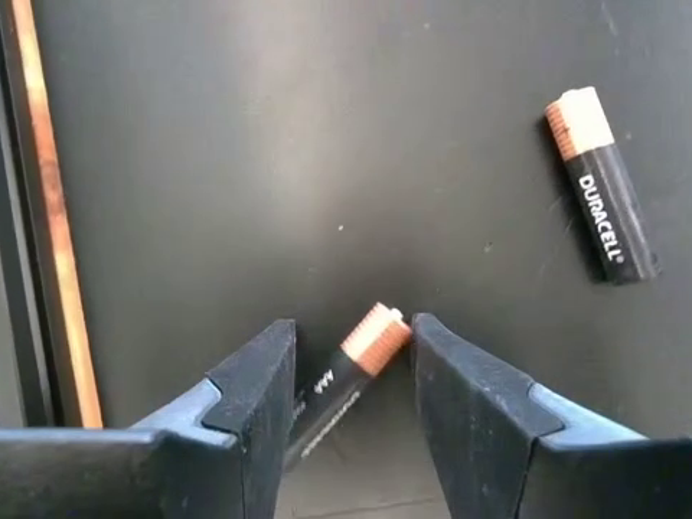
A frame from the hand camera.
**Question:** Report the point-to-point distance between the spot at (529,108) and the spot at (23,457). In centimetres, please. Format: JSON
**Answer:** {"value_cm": 11}

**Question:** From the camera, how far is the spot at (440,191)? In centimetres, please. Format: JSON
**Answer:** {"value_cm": 11}

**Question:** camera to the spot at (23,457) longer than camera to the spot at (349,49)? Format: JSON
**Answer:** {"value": false}

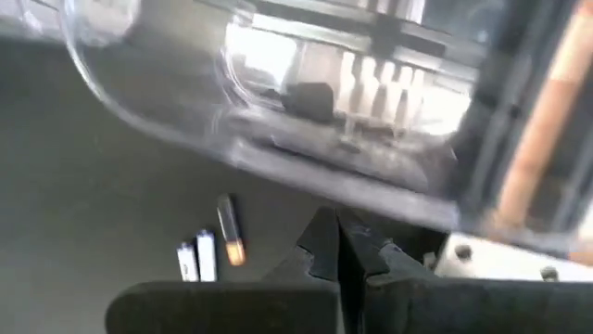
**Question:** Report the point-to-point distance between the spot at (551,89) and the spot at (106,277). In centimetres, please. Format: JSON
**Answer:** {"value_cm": 31}

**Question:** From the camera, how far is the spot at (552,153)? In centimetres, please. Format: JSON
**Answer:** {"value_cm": 18}

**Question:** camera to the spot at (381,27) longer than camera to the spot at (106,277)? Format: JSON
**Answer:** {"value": false}

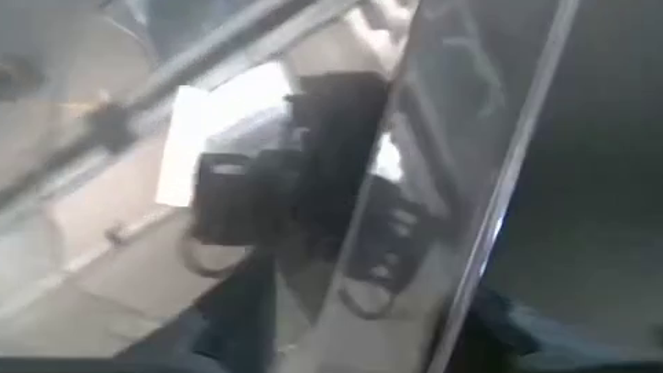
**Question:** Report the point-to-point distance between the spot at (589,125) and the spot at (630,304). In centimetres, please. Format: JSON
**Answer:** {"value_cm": 6}

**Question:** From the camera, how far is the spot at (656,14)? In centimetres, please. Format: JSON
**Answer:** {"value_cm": 14}

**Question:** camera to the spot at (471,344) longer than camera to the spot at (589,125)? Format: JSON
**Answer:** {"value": false}

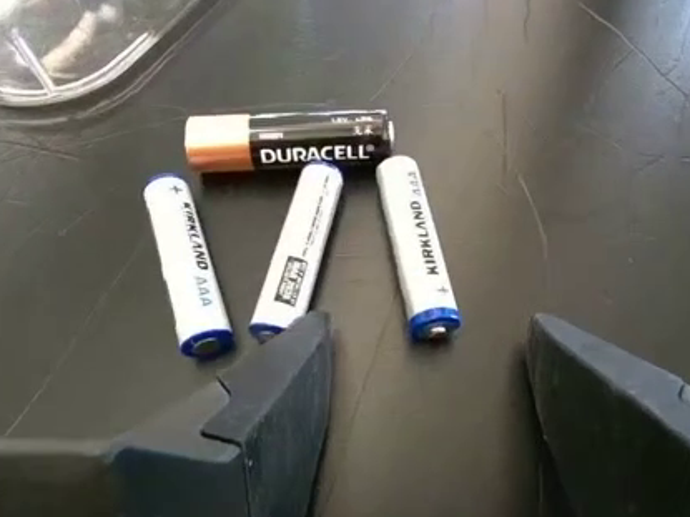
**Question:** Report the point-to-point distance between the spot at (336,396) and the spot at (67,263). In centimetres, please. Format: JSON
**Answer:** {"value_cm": 7}

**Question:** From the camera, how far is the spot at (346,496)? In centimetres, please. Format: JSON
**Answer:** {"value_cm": 10}

